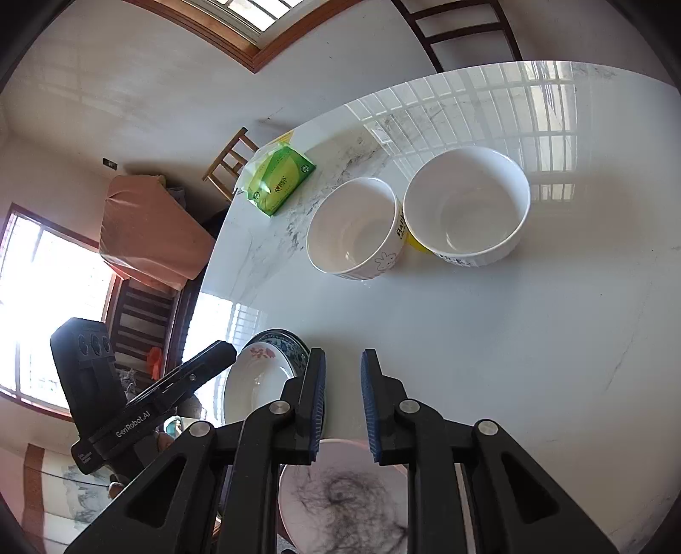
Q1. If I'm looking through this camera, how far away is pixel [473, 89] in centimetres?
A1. 27.6

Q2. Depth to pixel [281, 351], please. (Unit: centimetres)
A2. 30.0

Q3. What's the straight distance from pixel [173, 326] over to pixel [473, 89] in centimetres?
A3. 255.7

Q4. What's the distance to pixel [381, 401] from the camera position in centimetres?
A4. 8.2

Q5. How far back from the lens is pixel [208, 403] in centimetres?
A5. 45.8

